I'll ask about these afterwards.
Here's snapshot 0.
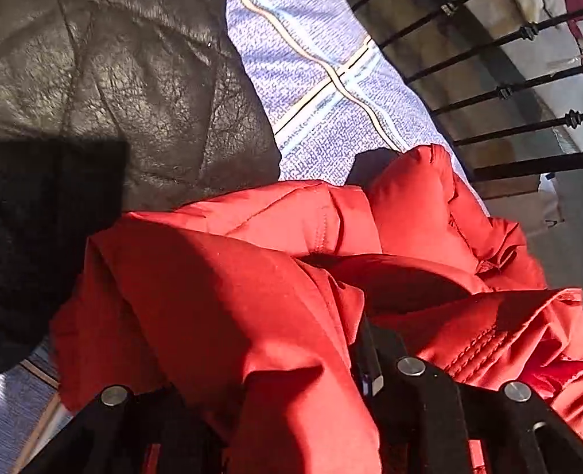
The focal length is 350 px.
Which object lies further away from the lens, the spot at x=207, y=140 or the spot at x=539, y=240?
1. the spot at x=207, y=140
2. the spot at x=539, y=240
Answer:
2
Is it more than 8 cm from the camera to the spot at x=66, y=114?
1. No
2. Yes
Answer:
2
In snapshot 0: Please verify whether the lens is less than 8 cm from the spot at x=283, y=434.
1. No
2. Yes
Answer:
2
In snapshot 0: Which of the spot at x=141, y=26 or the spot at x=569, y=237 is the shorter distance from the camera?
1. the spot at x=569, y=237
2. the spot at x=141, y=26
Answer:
2
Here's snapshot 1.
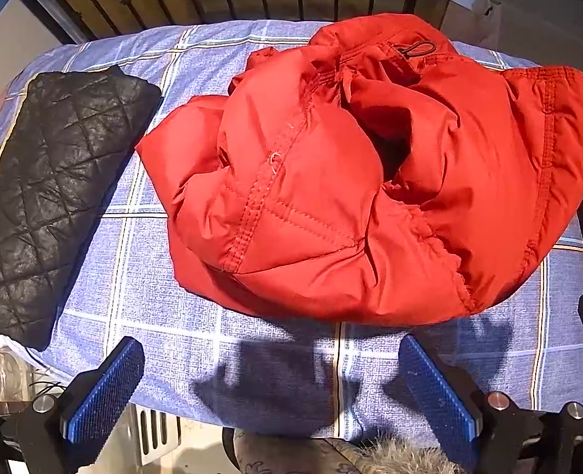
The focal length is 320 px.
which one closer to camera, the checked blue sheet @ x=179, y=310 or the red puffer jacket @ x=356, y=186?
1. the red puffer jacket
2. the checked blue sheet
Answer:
1
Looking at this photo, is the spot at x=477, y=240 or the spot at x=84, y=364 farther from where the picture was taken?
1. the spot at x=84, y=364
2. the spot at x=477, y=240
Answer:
1
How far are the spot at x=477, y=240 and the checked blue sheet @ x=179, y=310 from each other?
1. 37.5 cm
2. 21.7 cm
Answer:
1
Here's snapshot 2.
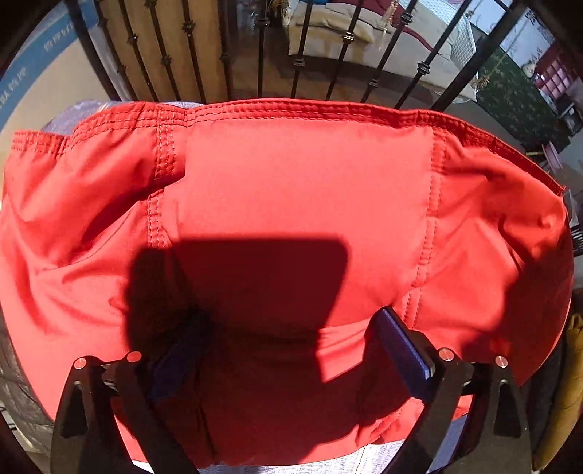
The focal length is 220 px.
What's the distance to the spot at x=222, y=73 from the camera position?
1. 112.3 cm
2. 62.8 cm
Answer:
2
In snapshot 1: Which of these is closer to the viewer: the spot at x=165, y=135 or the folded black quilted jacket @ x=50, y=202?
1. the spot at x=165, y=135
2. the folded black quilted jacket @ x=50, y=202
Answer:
1
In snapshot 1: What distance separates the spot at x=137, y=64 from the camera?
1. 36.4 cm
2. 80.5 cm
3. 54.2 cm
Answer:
3
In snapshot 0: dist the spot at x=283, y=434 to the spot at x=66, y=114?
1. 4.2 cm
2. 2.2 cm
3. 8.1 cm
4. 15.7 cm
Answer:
4
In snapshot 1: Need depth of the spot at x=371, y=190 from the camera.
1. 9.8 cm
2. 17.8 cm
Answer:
2
